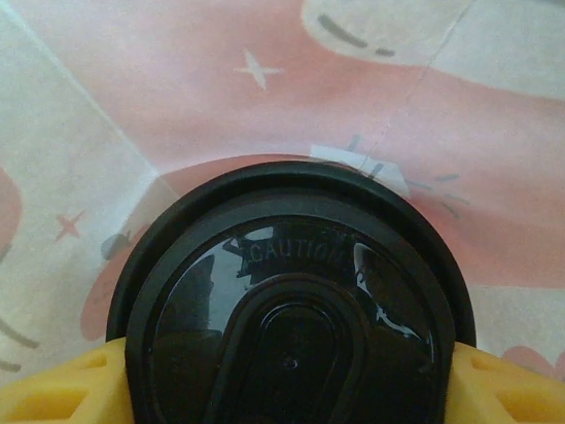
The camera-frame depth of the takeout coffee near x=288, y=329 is 8.4 centimeters.
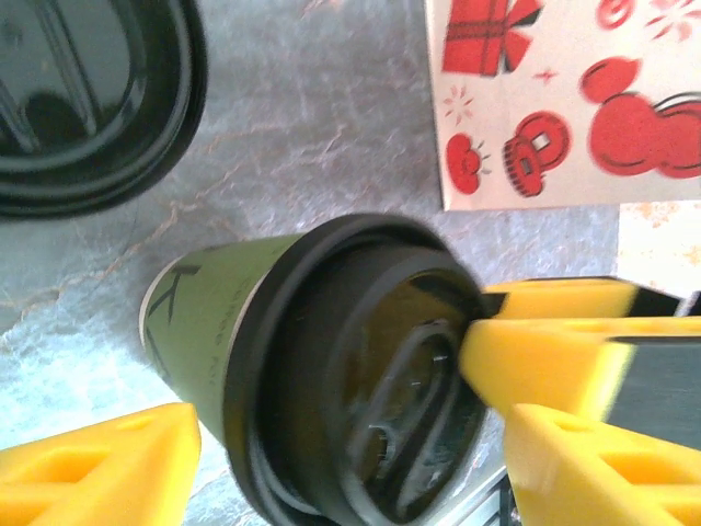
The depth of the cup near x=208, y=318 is 11.8 centimeters.
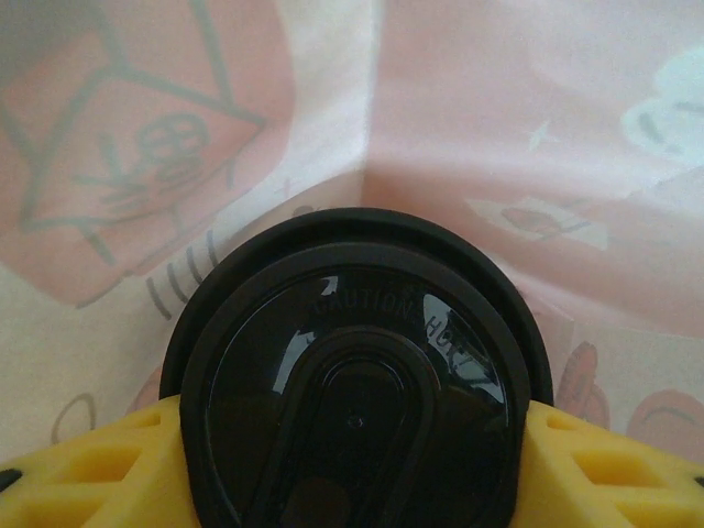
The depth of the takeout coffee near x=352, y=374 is 8.4 centimeters.
